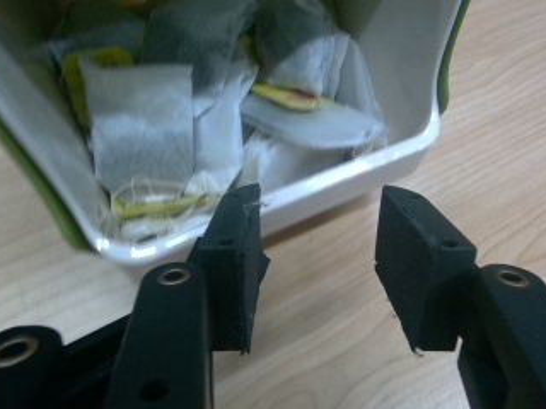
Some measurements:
Prompt: teleop here, will the tea bag at (137, 96) fit between the pads at 1.9 inches open?
Response: yes

